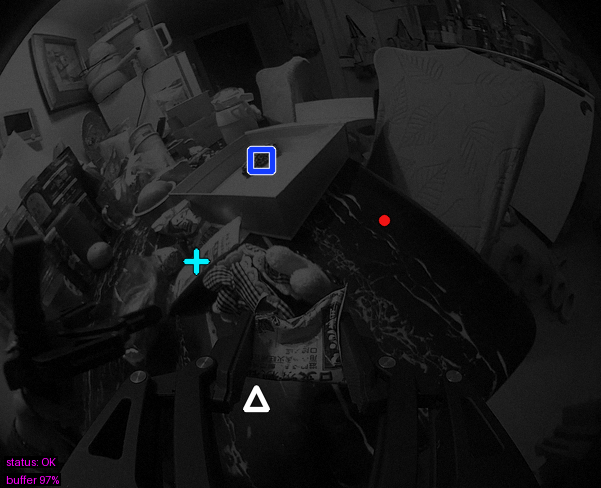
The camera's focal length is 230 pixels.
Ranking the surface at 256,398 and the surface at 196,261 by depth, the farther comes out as the surface at 196,261.
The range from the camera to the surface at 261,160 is 406 millimeters.
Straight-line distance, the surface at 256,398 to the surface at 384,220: 219 millimeters.
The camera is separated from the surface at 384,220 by 245 millimeters.
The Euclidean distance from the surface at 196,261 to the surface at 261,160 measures 256 millimeters.
